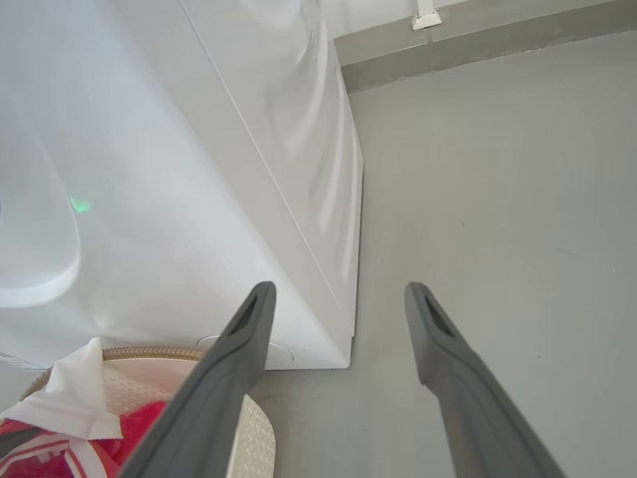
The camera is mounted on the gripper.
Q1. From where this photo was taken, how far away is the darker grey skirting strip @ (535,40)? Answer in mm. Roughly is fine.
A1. 710

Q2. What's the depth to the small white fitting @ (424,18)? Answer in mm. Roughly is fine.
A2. 797

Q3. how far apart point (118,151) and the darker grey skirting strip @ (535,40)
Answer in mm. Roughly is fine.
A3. 910

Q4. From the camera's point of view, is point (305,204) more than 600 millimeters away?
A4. No.

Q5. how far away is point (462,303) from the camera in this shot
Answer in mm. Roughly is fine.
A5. 419

